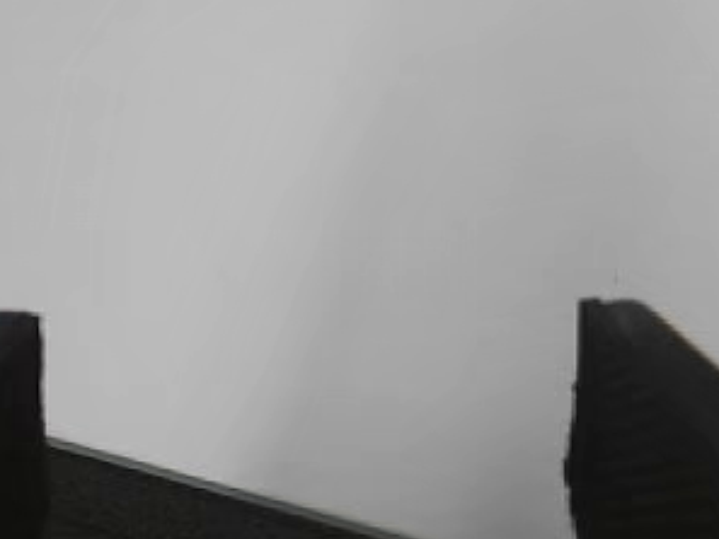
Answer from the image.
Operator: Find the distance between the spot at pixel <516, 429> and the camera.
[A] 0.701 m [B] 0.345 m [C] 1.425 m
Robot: B
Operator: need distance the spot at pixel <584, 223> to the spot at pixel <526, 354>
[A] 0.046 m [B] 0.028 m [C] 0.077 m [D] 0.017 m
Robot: A
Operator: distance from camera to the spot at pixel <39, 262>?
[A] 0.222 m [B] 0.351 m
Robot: B
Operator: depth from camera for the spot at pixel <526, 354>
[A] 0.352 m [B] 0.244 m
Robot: A
